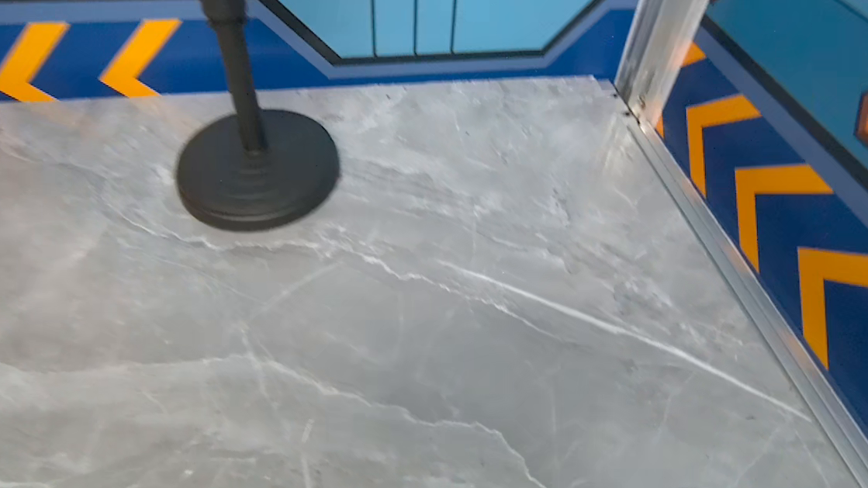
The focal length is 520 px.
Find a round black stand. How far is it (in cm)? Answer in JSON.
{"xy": [244, 192], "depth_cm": 35.8}
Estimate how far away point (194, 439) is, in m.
0.26
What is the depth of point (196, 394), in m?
0.28
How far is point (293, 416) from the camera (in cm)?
27.5
